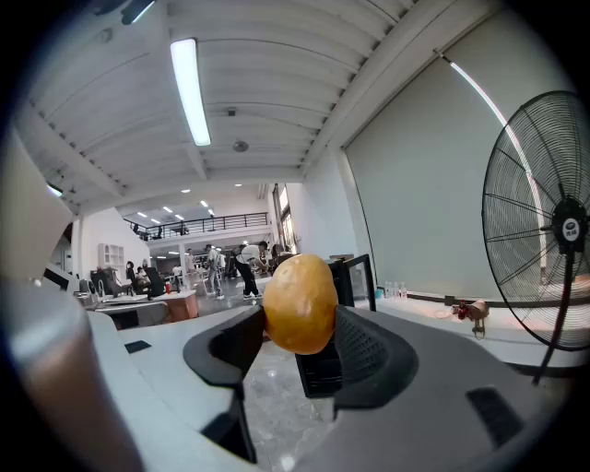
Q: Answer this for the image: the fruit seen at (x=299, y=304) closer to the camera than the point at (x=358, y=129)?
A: yes
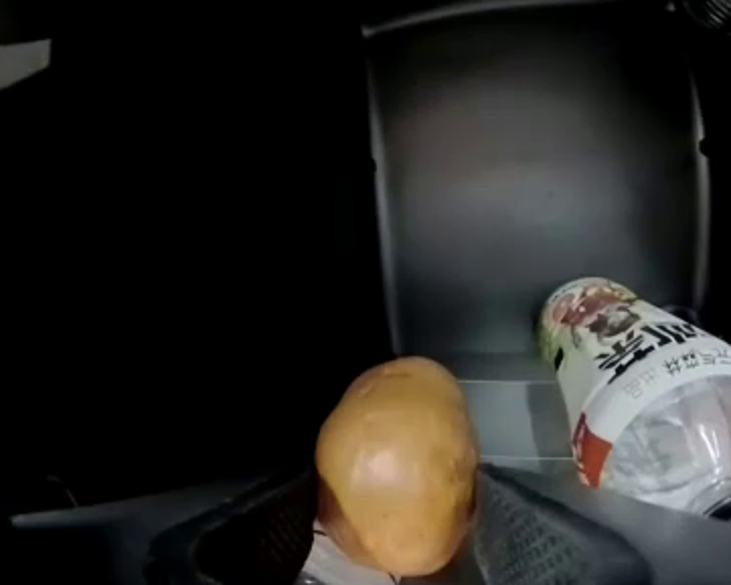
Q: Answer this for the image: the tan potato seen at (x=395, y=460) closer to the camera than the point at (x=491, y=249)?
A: yes
